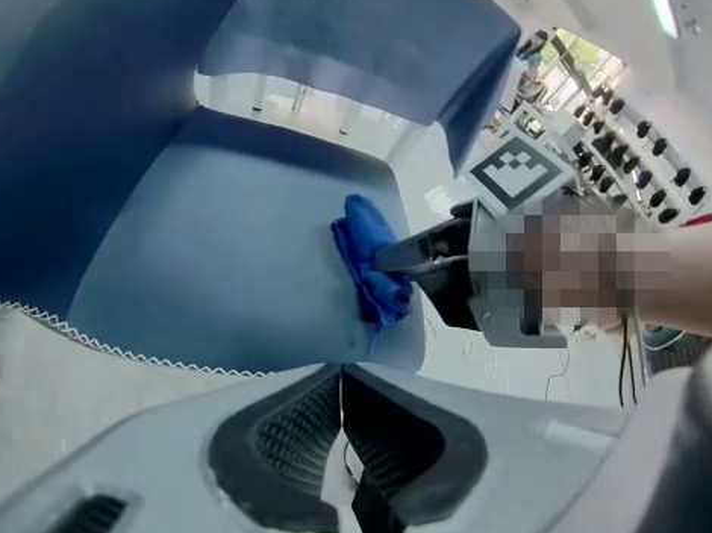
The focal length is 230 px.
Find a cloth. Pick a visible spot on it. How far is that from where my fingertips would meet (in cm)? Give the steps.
Where the fingertips would meet: at (355, 357), depth ≈ 11.0 cm
Cloth: at (368, 262), depth ≈ 24.4 cm
Ahead = object depth − fingertip depth = 24.4 − 11.0 = 13.4 cm
Right of the fingertips ≈ 2.3 cm
Down from the fingertips ≈ -4.3 cm
Straight-line distance = √(ahead² + right² + down²) = √(13.4² + 2.3² + (-4.3)²) = 14.3 cm
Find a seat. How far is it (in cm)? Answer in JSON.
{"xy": [218, 250], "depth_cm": 22.2}
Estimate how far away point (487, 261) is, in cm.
14.3
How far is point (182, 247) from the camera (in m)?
0.207
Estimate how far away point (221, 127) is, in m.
0.309
